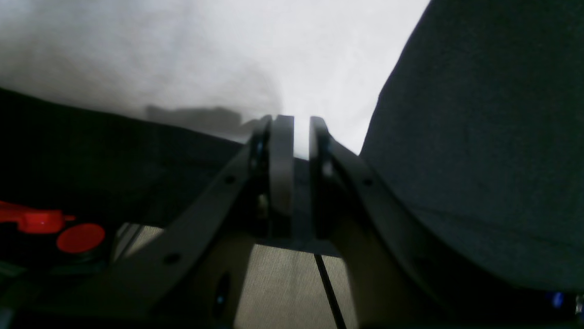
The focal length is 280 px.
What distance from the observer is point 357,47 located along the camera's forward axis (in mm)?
168

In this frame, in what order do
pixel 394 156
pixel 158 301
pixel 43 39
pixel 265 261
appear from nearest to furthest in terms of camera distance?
pixel 158 301 → pixel 43 39 → pixel 394 156 → pixel 265 261

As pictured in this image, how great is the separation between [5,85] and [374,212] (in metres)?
0.192

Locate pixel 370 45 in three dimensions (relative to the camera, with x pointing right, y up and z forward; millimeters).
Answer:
(47, 72, 169)

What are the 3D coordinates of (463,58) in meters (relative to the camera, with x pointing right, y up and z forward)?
(0.113, 0.069, 0.182)

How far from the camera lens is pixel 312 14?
15.7cm

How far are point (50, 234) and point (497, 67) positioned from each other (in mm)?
303

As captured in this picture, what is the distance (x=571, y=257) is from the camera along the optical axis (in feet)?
0.908

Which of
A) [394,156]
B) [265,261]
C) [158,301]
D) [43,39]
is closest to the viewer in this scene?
[158,301]

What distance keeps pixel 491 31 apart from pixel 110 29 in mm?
225

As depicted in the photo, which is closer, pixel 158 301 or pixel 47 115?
pixel 158 301

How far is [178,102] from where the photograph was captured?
162 millimetres

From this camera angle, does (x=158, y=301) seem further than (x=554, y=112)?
No

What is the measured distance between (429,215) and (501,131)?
0.082 m

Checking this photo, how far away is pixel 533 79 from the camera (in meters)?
0.196

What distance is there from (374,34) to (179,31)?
11.1cm

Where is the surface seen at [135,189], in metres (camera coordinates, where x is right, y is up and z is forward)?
(-0.096, -0.016, 0.176)

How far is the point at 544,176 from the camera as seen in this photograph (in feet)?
0.758

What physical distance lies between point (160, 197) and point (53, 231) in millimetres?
62

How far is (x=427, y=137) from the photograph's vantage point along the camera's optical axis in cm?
19.8

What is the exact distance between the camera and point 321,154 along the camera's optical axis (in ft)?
0.299

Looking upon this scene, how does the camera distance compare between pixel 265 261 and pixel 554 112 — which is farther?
pixel 265 261

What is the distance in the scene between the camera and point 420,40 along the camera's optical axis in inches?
6.80
